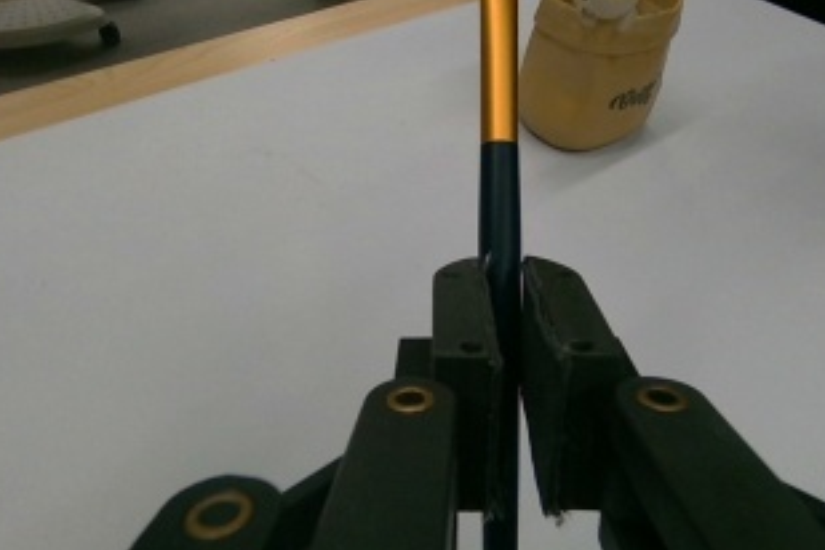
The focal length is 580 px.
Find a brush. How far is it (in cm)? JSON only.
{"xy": [497, 76], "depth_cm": 9.6}
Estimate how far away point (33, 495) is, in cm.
19.7
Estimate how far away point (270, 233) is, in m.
0.286
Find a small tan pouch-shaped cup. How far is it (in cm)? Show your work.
Position in the image: (599, 60)
Opposite edges: (530, 38), (661, 77)
Apparent size = sqrt((661 - 530)^2 + (77 - 38)^2) = 137 px
Real size: about 7.5 cm
Depth = focal length * real size / apparent size = 580 * 7.5 / 137 = 31.8 cm
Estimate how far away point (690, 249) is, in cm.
28.6
